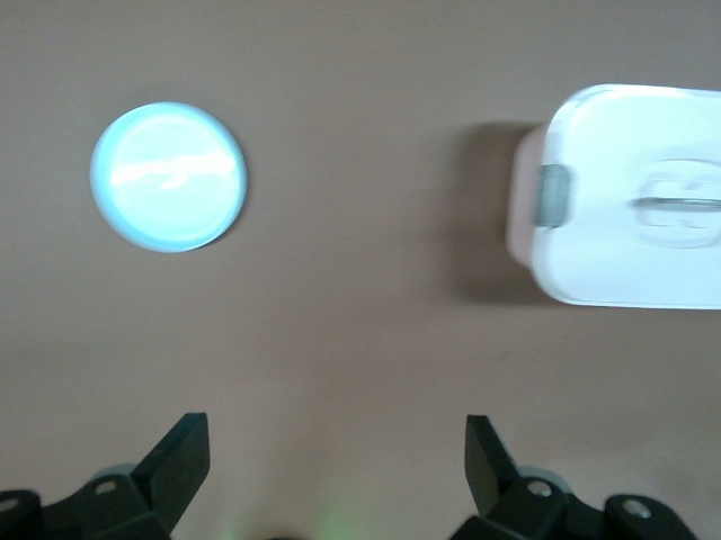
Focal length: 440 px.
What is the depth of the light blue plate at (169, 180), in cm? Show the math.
Actual size: about 19.2 cm
Opposite edges: (91, 177), (246, 177)
Apparent size = 246 - 91 = 155 px
Distance from the camera = focal length * actual size / apparent size = 440 * 19.2 / 155 = 54.5 cm
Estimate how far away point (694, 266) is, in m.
0.495
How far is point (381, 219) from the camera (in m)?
0.605
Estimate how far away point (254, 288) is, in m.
0.607
